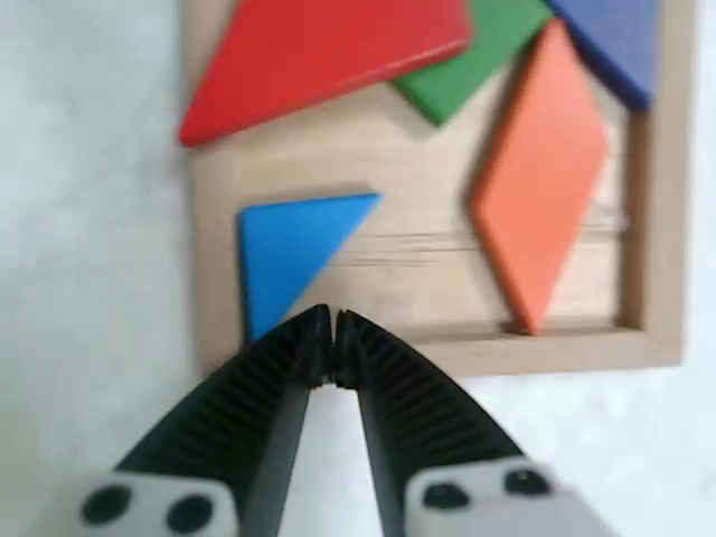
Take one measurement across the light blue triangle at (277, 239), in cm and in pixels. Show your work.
Real span ~ 2.6 cm
Edges: (242, 209), (318, 273)
Apparent span = sqrt((318 - 242)**2 + (273 - 209)**2) = 99 px
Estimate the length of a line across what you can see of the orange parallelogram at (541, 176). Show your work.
Real span ~ 3.0 cm
Edges: (483, 154), (592, 197)
Apparent span = sqrt((592 - 483)**2 + (197 - 154)**2) = 117 px
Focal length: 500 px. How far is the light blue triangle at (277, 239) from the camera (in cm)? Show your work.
Distance from the camera = focal length * real span / apparent span = 500 * 2.6 / 99 = 13.1 cm
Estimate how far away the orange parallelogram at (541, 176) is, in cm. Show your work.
Distance from the camera = focal length * real span / apparent span = 500 * 3.0 / 117 = 12.8 cm
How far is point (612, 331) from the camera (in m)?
0.13
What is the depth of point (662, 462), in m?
0.14
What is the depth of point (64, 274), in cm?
14.1
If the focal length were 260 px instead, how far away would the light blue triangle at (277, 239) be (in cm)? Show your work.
Distance from the camera = focal length * real span / apparent span = 260 * 2.6 / 99 = 6.8 cm
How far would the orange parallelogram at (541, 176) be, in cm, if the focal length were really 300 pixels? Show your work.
Distance from the camera = focal length * real span / apparent span = 300 * 3.0 / 117 = 7.7 cm
